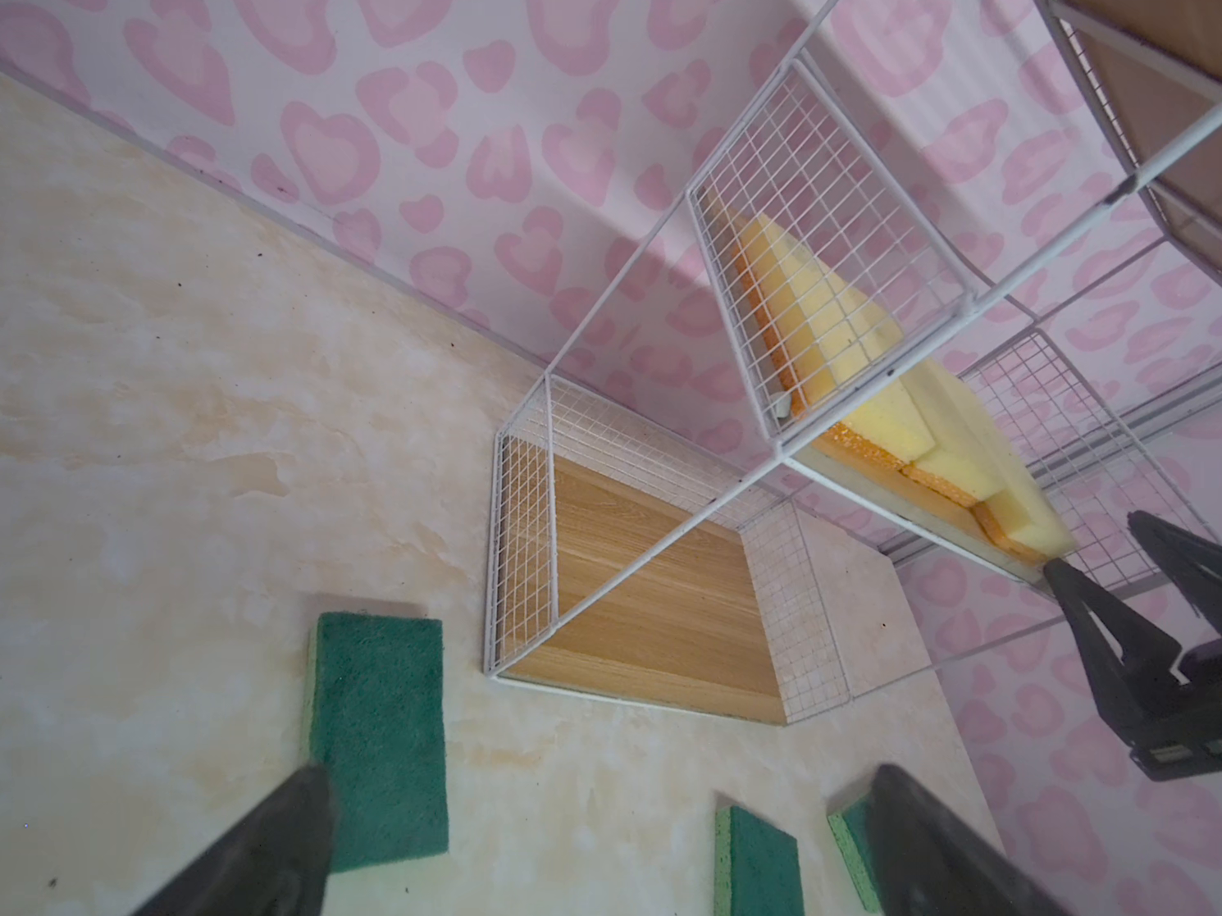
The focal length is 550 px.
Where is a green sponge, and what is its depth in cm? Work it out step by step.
Position in the image: (371, 722)
Endpoints: (302, 743), (443, 738)
Span in pixels = √((443 - 302)² + (743 - 738)²) = 141 px
Real span ≈ 6.9 cm
Distance = focal length × real span / span in pixels = 550 × 6.9 / 141 = 26.9 cm
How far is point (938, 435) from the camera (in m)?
0.247
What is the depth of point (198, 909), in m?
0.065
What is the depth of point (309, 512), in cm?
34.2
